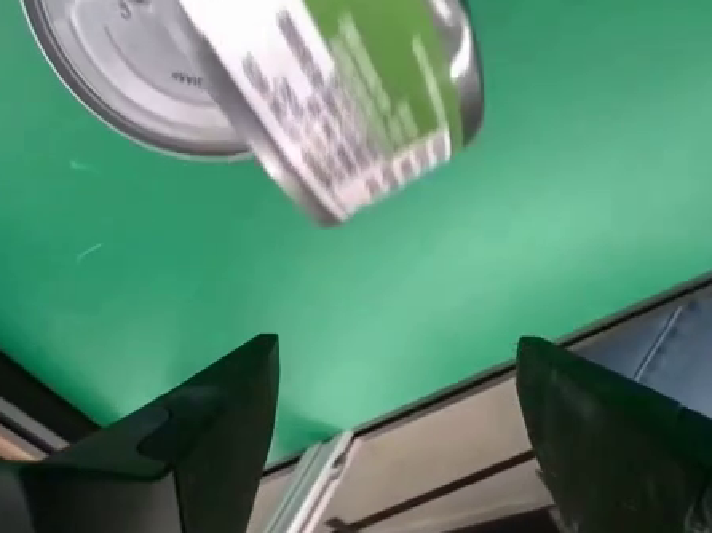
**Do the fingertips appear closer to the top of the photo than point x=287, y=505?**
Yes

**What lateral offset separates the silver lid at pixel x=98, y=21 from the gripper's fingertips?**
7.1 centimetres to the left

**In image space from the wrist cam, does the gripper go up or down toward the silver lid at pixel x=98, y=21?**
Up

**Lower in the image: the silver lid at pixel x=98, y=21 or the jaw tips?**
The jaw tips

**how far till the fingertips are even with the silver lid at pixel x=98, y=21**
Approximately 4.9 centimetres

